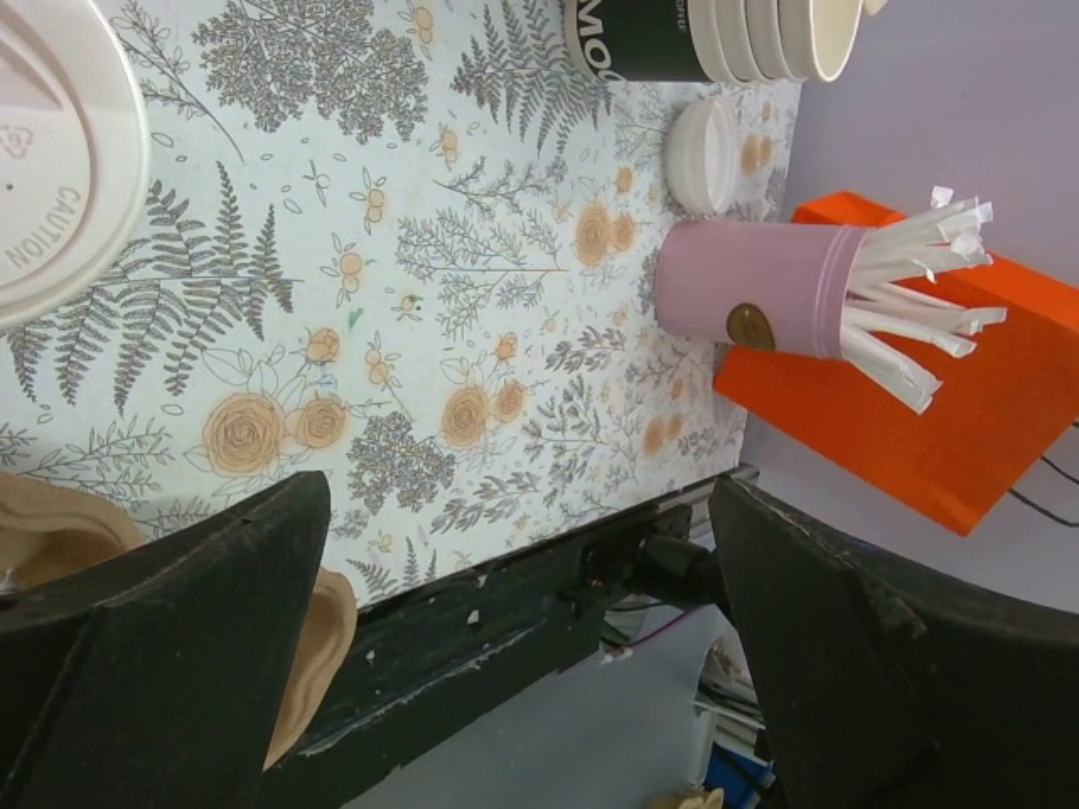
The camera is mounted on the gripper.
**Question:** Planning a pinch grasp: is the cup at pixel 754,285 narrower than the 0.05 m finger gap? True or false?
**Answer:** False.

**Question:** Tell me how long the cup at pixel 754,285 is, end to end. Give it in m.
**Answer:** 0.152 m.

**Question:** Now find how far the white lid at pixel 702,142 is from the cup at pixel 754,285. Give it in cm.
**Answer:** 12.0 cm.

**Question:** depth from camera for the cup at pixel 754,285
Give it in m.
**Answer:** 0.515 m.

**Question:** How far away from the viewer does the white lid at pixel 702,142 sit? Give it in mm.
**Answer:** 515 mm.

